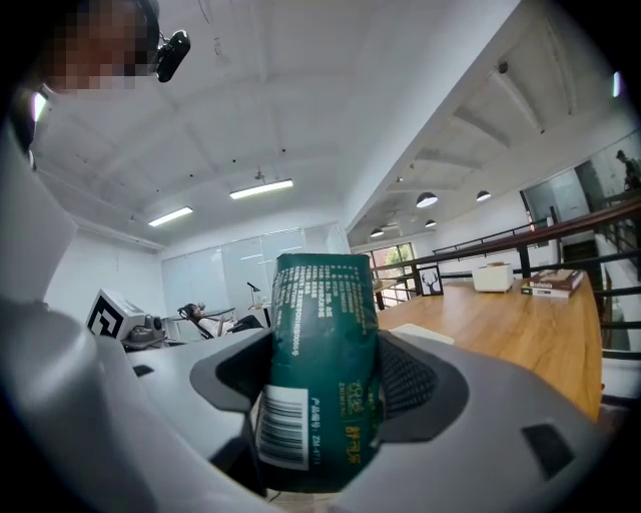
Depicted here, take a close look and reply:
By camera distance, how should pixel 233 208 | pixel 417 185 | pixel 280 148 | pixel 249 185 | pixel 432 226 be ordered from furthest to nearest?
pixel 432 226, pixel 417 185, pixel 233 208, pixel 249 185, pixel 280 148

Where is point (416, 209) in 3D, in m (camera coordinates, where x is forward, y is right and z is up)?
(6.045, 4.271, 2.170)

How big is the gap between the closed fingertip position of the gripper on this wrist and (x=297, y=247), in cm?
374.6

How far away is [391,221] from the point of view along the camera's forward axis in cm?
654.6

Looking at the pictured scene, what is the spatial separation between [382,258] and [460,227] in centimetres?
359.3

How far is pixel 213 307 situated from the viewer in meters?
3.351

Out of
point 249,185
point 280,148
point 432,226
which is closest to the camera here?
point 280,148

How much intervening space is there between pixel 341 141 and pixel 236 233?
3413 millimetres

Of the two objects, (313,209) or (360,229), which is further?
(360,229)

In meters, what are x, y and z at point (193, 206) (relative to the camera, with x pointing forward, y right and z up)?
(3.381, -3.560, 1.424)

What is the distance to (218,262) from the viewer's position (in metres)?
3.574

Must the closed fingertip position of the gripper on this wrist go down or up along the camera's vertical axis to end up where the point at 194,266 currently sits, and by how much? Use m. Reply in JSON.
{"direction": "down", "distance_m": 0.172}

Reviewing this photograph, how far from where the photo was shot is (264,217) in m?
3.832

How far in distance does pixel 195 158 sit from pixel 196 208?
171.6 centimetres

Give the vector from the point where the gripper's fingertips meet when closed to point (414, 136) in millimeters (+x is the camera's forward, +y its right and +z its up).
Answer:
(1032, 934, 1267)

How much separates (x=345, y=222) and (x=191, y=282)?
4521 mm

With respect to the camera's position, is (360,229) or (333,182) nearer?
(333,182)

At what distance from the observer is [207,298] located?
338.3 centimetres

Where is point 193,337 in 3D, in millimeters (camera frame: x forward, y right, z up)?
(2616, -2909, -1807)

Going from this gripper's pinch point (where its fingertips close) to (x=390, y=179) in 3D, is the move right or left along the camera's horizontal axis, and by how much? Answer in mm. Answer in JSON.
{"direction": "right", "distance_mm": 976}

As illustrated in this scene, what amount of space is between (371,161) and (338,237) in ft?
6.996

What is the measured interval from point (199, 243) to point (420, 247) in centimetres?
830.0

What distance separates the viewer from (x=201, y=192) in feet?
9.946

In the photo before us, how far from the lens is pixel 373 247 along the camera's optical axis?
6372 mm

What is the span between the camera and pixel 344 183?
3454 mm

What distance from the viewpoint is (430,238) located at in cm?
619.3

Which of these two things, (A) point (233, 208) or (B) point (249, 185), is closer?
(B) point (249, 185)
